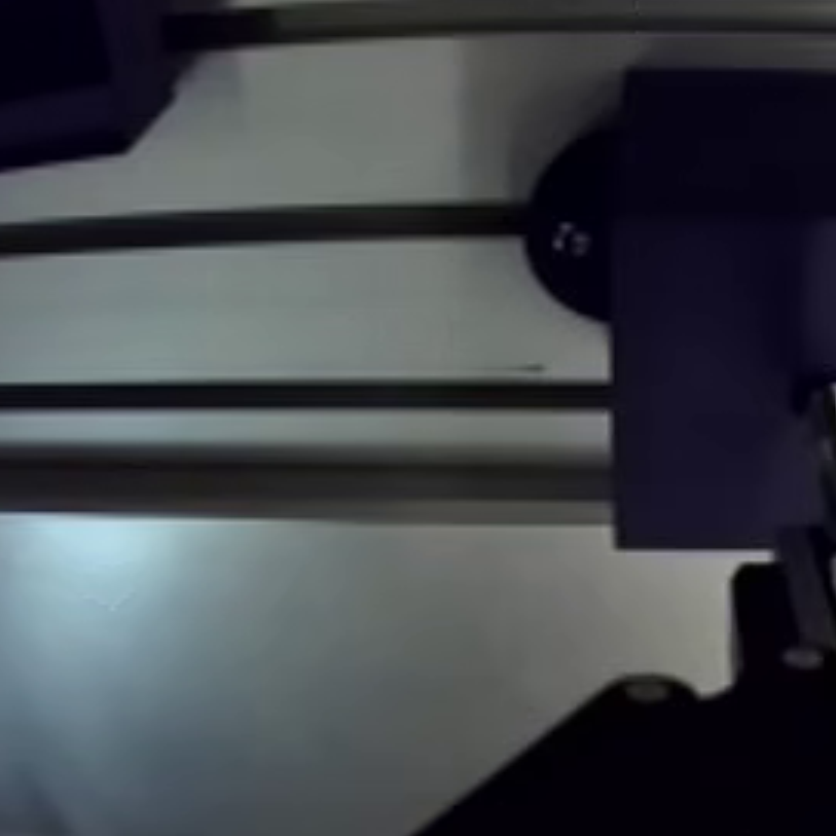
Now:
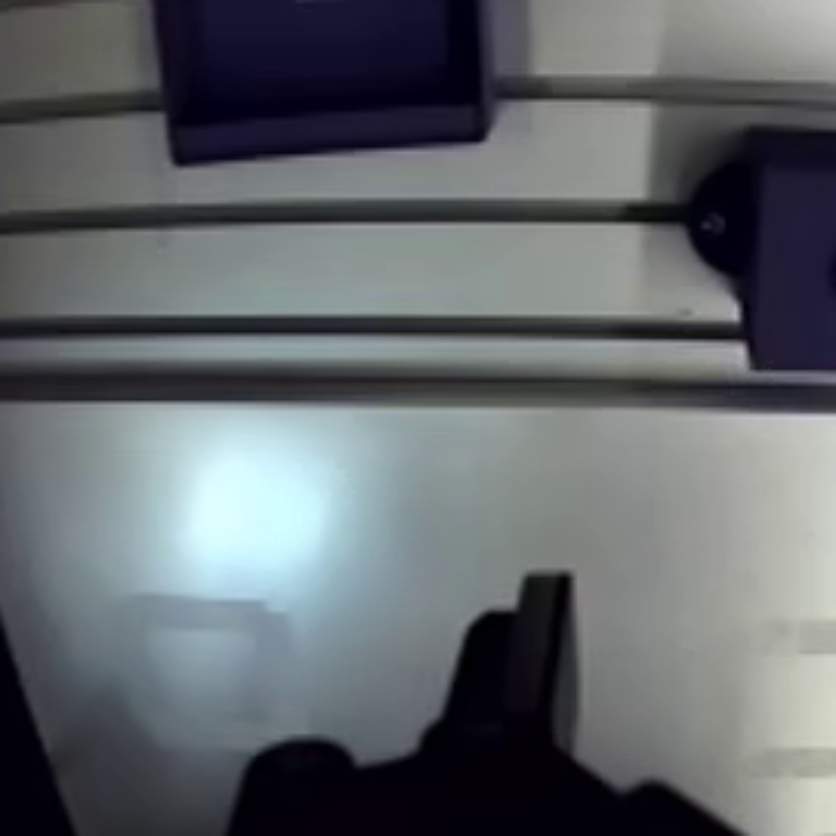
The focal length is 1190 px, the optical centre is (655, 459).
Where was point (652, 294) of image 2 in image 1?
[480, 342]
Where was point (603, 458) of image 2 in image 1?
[429, 577]
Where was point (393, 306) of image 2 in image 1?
[97, 369]
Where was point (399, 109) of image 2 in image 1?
[3, 102]
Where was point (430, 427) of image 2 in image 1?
[175, 536]
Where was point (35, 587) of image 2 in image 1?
out of view
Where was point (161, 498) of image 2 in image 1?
out of view
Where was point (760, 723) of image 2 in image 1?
out of view
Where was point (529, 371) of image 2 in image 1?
[307, 454]
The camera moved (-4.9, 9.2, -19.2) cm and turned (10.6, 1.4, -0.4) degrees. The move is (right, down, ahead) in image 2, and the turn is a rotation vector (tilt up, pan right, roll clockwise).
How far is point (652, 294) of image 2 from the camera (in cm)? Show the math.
Match in image 1: (480, 342)
Lens distortion: small
Corrected for the turn = (480, 342) rotated by (-10.6, -1.4, 0.4) degrees = (450, 561)
Disparity in y = 561 - 294 = 267 px
Pixels from centre = 561 - 459 = 102 px
Depth = (focal length * move down - pixels from centre * move ahead) / disparity = (1190 * 9.2 - 102 * (-19.2)) / 267 = (10948 - (-1958.4)) / 267 = 12906.4 / 267 = 48.3 cm
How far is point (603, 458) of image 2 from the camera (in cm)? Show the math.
Match in image 1: (429, 577)
Lens distortion: small
Corrected for the turn = (429, 577) rotated by (-10.6, -1.4, 0.4) degrees = (388, 806)
Disparity in y = 806 - 458 = 348 px
Pixels from centre = 806 - 459 = 347 px
Depth = (focal length * move down - pixels from centre * move ahead) / disparity = (1190 * 9.2 - 347 * (-19.2)) / 348 = (10948 - (-6662.4)) / 348 = 17610.4 / 348 = 50.6 cm
